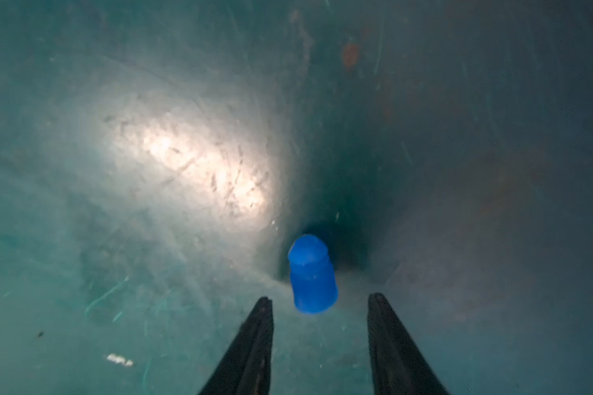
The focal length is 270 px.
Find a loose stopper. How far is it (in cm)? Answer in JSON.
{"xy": [311, 275], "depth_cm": 8.9}
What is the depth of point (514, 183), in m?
0.090
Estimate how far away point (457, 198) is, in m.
0.093
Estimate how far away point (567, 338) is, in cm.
10.8
